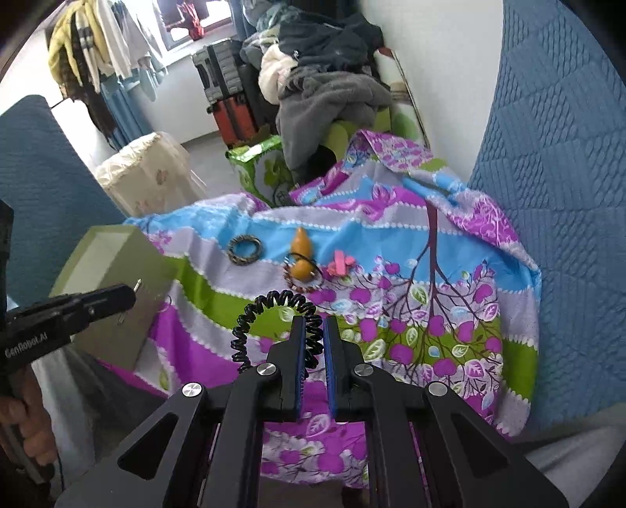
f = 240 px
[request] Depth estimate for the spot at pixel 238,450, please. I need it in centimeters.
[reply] 4.4 centimeters.
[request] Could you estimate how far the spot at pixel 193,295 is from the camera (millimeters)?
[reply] 287 millimeters.
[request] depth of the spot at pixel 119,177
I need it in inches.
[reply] 18.9 inches.
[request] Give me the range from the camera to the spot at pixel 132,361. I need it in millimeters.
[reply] 246 millimeters.
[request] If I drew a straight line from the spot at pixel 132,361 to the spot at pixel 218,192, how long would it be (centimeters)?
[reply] 123.5 centimeters.
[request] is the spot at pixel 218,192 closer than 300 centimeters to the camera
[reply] Yes.
